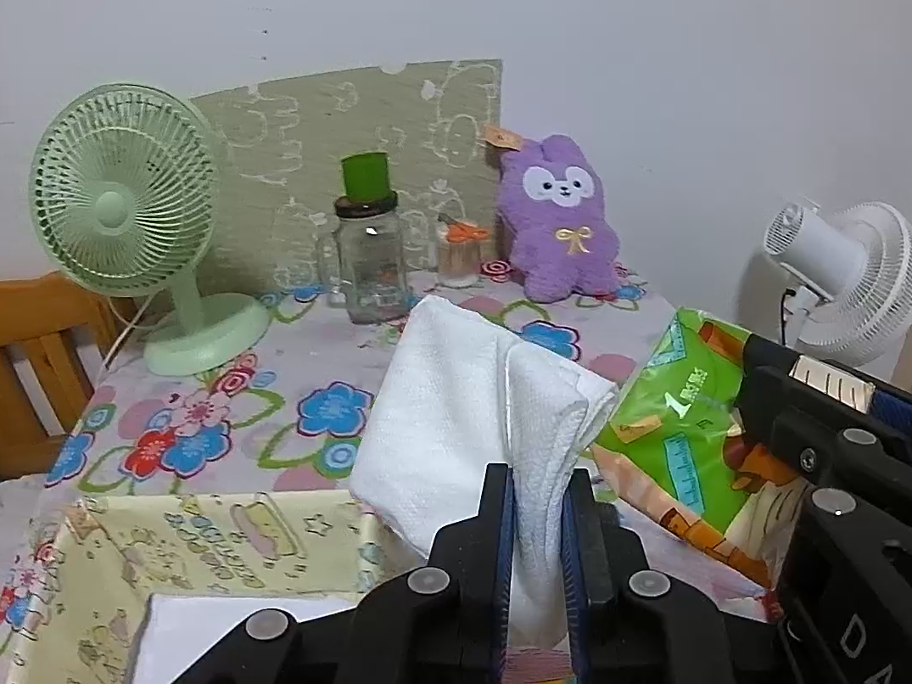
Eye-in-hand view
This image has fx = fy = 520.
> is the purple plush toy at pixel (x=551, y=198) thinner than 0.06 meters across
Nope
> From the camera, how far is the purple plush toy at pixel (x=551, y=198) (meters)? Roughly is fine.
0.61 meters
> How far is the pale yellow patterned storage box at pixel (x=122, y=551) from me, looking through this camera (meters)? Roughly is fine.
0.23 meters
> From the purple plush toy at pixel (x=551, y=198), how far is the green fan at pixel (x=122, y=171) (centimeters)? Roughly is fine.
47 centimeters
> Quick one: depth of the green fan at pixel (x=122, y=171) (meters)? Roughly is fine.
0.34 meters
